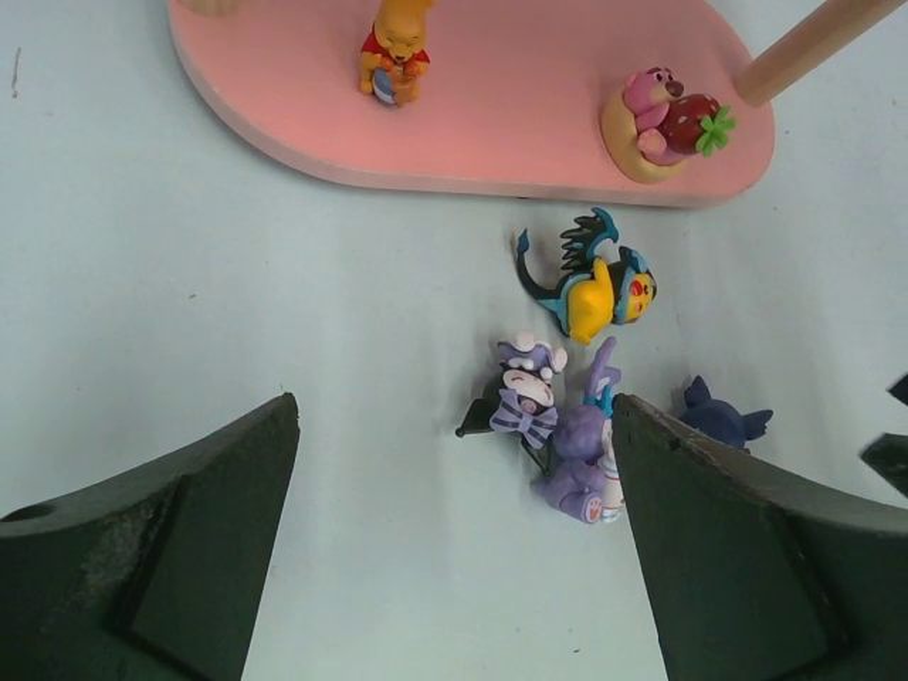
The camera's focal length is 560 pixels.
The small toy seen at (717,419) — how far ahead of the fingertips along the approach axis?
0.079 metres.
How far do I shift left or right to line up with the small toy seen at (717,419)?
0.144 metres to the right.
